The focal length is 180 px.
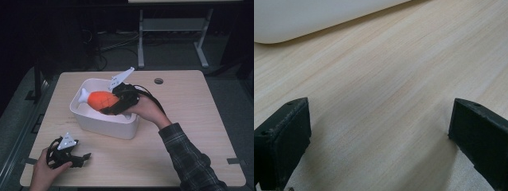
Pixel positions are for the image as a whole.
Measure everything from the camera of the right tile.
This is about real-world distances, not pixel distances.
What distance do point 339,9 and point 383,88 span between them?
7.2 cm

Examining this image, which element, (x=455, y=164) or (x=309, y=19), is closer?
(x=455, y=164)

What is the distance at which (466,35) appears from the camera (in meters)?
0.16

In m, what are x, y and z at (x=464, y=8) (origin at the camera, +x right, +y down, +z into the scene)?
(0.077, -0.080, 0.173)

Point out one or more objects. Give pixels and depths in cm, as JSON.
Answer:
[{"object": "pale wood tabletop", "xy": [388, 80], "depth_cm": 12.9}, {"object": "white tub", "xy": [292, 18], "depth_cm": 12.3}]

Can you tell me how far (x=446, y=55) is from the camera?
0.14 metres

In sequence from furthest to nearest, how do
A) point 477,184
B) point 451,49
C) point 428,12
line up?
1. point 428,12
2. point 451,49
3. point 477,184

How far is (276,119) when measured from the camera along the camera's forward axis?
0.213ft

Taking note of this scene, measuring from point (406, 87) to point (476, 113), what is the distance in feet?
0.19

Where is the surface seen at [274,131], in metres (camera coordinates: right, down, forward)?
(-0.037, 0.012, 0.058)

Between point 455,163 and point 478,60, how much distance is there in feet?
0.27

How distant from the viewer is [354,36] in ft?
0.48

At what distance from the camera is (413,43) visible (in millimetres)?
148

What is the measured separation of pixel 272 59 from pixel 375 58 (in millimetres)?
80

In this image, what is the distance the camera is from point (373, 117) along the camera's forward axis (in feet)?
0.38

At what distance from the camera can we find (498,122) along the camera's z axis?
66 mm

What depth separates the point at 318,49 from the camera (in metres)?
0.14

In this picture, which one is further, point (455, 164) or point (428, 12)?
point (428, 12)
